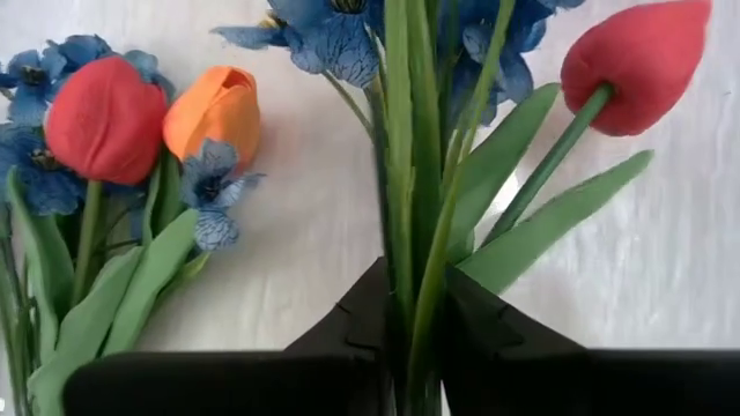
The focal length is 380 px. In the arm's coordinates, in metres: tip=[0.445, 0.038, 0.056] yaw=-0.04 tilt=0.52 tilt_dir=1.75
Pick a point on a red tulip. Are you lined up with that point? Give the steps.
Red tulip: pixel (642, 52)
Spot straight below the gripper: (409, 273)
Gap right in the image ~ 0.066 m
Gap up in the image ~ 0.062 m
Image right, in the arm's axes = (cos(yaw), sin(yaw)) = (cos(-0.04), sin(-0.04)) = (0.999, -0.040)
Image up, in the arm's axes = (-sin(yaw), cos(yaw)) = (0.040, 0.999)
Move = gap right * image right + gap up * image up = 0.066 * (0.999, -0.040) + 0.062 * (0.040, 0.999) = (0.068, 0.059) m
Target = tip + move = (0.445, 0.038) + (0.068, 0.059) = (0.513, 0.097) m
Length of the move = sqrt(0.068**2 + 0.059**2) = 0.090 m
Lined up (within 0.02 m)? 0.090 >= 0.02, so no
